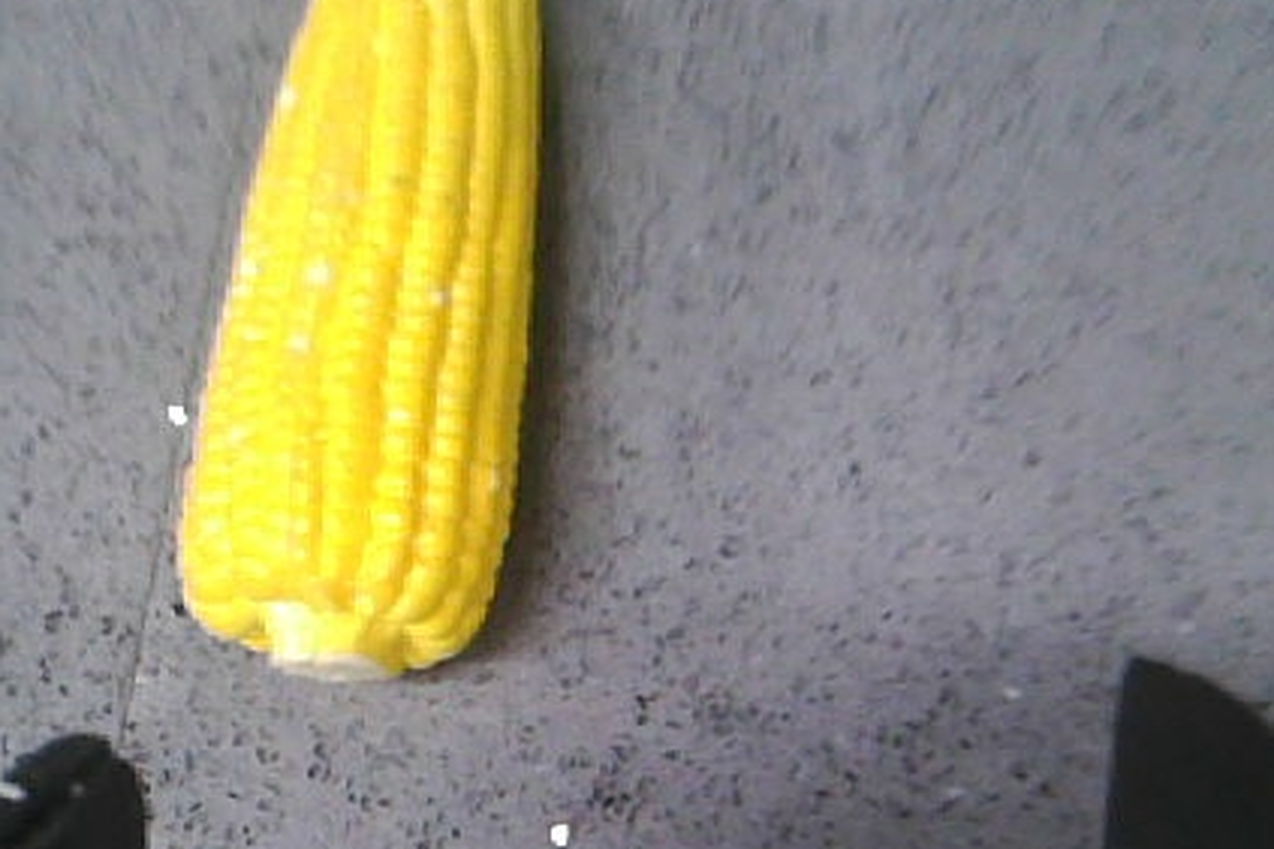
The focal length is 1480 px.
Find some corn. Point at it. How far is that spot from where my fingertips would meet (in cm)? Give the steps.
Where the fingertips would meet: pixel (645, 832), depth ≈ 11.7 cm
Corn: pixel (353, 474), depth ≈ 22.0 cm
Ahead = object depth - fingertip depth = 22.0 - 11.7 = 10.3 cm
Right of the fingertips ≈ -4.1 cm
Down from the fingertips ≈ -2.5 cm
Straight-line distance = √(ahead² + right² + down²) = √(10.3² + (-4.1)² + (-2.5)²) = 11.4 cm
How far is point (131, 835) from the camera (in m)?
0.113
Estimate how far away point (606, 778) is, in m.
0.244
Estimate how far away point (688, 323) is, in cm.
27.6
